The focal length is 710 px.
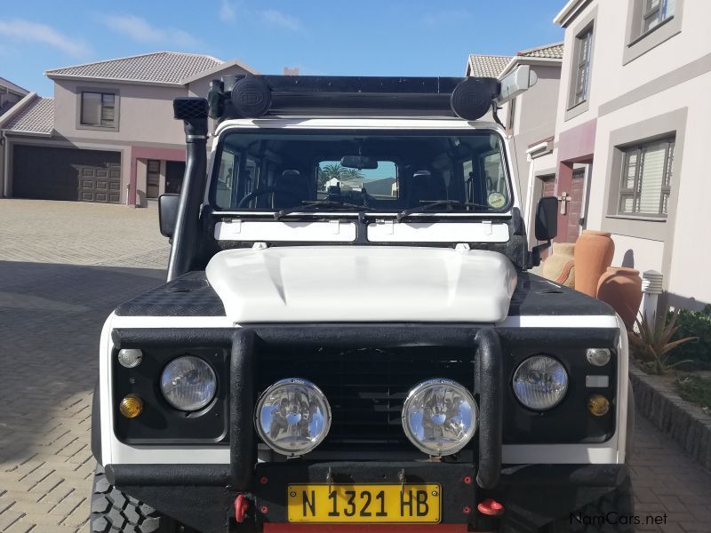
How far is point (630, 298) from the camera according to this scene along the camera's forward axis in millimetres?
7590

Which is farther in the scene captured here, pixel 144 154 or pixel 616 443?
pixel 144 154

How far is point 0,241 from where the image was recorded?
16703 millimetres

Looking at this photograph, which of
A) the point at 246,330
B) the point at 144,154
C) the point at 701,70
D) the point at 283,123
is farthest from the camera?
the point at 144,154

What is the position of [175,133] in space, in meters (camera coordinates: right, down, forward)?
(-7.85, -5.79, 31.14)

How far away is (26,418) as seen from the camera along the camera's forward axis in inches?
199

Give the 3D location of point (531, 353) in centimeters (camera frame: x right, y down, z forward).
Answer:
(62, 31, 252)

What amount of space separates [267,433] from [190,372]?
0.36 metres

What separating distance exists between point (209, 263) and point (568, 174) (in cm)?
1244

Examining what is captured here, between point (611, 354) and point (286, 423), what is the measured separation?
1164 mm

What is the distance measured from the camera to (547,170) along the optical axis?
52.3 ft

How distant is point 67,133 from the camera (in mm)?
31266

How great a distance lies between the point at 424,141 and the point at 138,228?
66.1 feet

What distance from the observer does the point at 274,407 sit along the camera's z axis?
2400 millimetres

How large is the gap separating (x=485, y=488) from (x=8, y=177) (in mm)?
33289

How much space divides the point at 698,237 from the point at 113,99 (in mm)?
28333

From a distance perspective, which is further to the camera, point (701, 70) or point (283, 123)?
point (701, 70)

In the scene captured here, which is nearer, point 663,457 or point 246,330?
point 246,330

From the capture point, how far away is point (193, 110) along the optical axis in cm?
368

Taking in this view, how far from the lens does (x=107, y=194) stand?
31.9 metres

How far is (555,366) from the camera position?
2.53m

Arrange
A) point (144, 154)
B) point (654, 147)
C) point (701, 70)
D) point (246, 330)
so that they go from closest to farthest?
1. point (246, 330)
2. point (701, 70)
3. point (654, 147)
4. point (144, 154)

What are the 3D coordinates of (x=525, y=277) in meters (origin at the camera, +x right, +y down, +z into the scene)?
(0.86, 0.06, 3.61)
